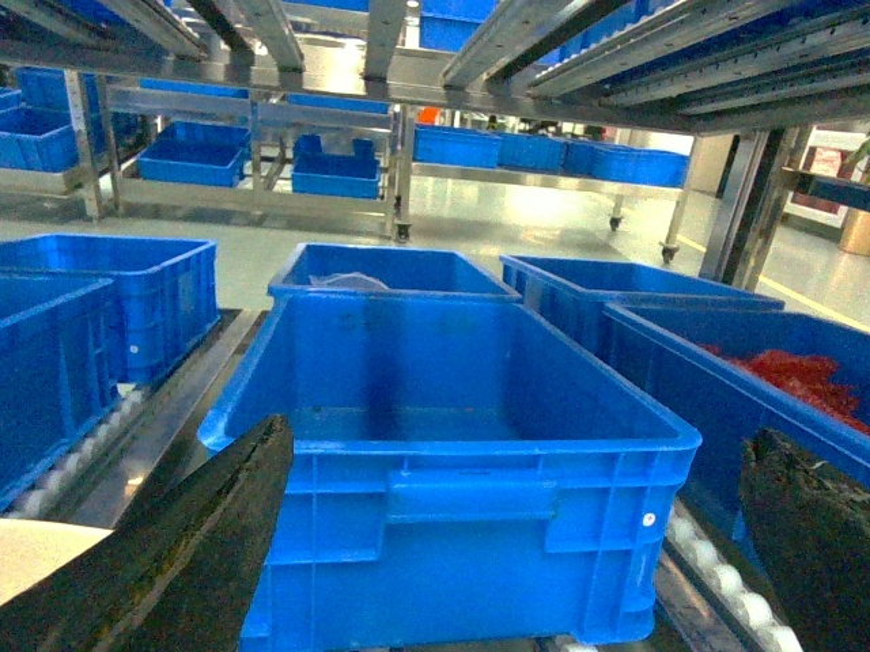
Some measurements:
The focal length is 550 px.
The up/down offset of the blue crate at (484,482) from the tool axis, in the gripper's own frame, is 16.6cm down.
